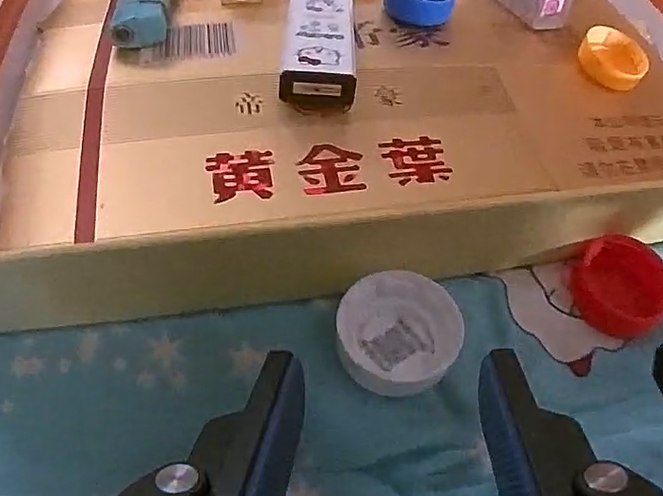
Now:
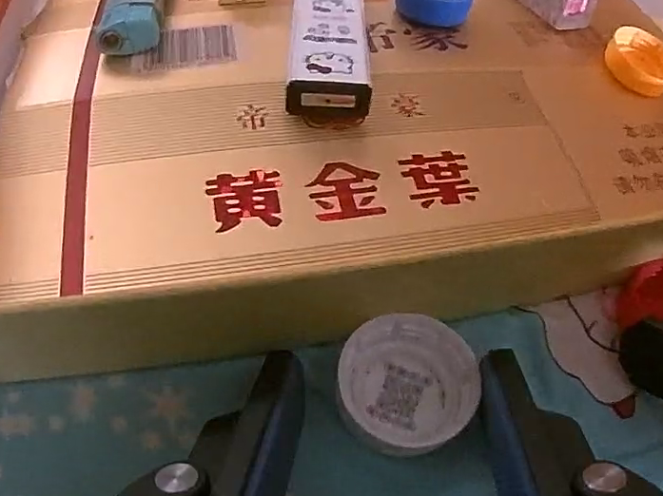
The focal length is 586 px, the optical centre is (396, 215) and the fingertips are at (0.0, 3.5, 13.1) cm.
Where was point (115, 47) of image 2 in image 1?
[126, 40]
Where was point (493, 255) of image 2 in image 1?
[463, 227]
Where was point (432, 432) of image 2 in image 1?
[409, 376]
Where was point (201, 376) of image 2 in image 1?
[197, 325]
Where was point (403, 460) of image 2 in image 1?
[376, 402]
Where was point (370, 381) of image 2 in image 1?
[347, 330]
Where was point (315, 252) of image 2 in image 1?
[302, 220]
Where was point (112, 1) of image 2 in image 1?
out of view
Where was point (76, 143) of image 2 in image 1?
[90, 125]
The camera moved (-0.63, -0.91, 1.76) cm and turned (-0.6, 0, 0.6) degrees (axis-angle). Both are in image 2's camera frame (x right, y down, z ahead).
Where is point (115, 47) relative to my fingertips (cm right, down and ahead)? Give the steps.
In image 1: (126, 40)
Lens distortion: too large to triangulate
Estimated depth ≈ 17.2 cm
Right of the camera ≈ -9.3 cm
Down from the camera ≈ -5.6 cm
Offset = (right, down, depth) − fingertips = (-9.3, -5.6, 17.2) − (0.0, 3.5, 13.1) = (-9.3, -9.1, 4.1) cm
Is that point where the fingertips would close? no
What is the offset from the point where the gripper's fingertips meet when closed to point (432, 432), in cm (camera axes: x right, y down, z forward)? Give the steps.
In image 1: (409, 376)
Lens distortion: too large to triangulate
Estimated depth ≈ 11.5 cm
Right of the camera ≈ 0.7 cm
Down from the camera ≈ 4.5 cm
Offset = (right, down, depth) − fingertips = (0.7, 4.5, 11.5) − (0.0, 3.5, 13.1) = (0.7, 1.0, -1.6) cm
Is that point where the fingertips would close? yes
